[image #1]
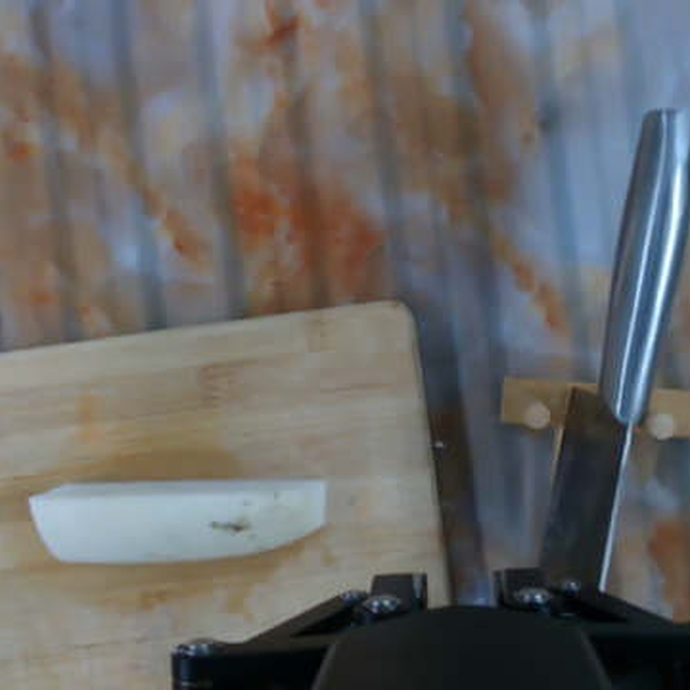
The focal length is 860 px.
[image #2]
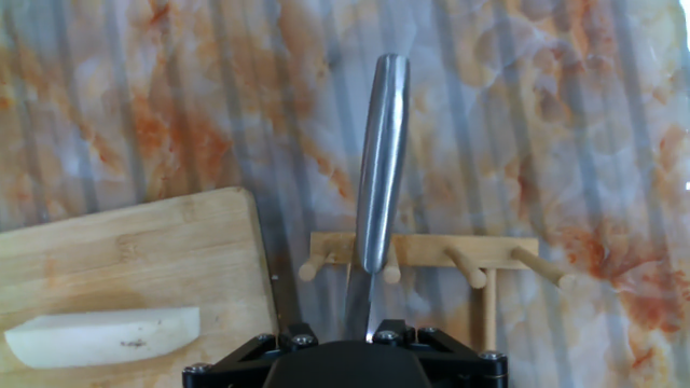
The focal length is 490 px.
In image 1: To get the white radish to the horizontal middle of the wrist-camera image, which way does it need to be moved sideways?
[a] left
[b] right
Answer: b
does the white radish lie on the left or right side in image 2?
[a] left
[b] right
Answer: a
